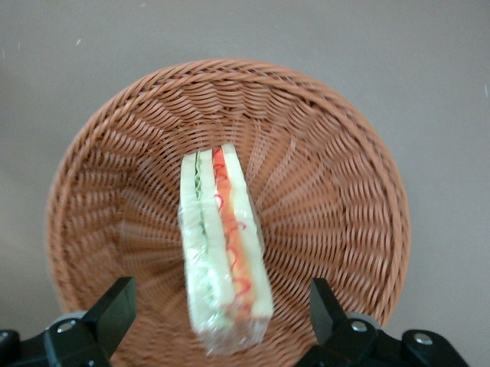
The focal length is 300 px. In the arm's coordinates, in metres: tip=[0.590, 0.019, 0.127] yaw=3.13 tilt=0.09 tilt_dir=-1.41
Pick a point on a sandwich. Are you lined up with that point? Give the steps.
Sandwich: at (223, 245)
Going straight down, the gripper lands at: (226, 274)
Error right in the picture ≈ -0.003 m
Error up in the picture ≈ 0.013 m
Picture right, in the arm's axes = (cos(yaw), sin(yaw)) = (cos(3.13), sin(3.13)) = (-1.000, 0.012)
Picture up, in the arm's axes = (-sin(yaw), cos(yaw)) = (-0.012, -1.000)
Move = error right × picture right + error up × picture up = -0.003 × (-1.000, 0.012) + 0.013 × (-0.012, -1.000) = (0.003, -0.013) m
Target = tip + move = (0.590, 0.019) + (0.003, -0.013) = (0.593, 0.006) m
Distance to move = √(0.003² + (-0.013)²) = 0.013 m
Lined up (within 0.02 m)? 0.013 < 0.02, so yes
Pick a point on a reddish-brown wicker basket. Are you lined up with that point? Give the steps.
Reddish-brown wicker basket: at (330, 191)
Going straight down, the gripper lands at: (226, 274)
Error right in the picture ≈ 0.089 m
Error up in the picture ≈ 0.038 m
Picture right, in the arm's axes = (cos(yaw), sin(yaw)) = (cos(3.13), sin(3.13)) = (-1.000, 0.012)
Picture up, in the arm's axes = (-sin(yaw), cos(yaw)) = (-0.012, -1.000)
Move = error right × picture right + error up × picture up = 0.089 × (-1.000, 0.012) + 0.038 × (-0.012, -1.000) = (-0.089, -0.037) m
Target = tip + move = (0.590, 0.019) + (-0.089, -0.037) = (0.501, -0.018) m
Distance to move = √((-0.089)² + (-0.037)²) = 0.096 m
Lined up (within 0.02 m)? 0.096 ≥ 0.02, so no
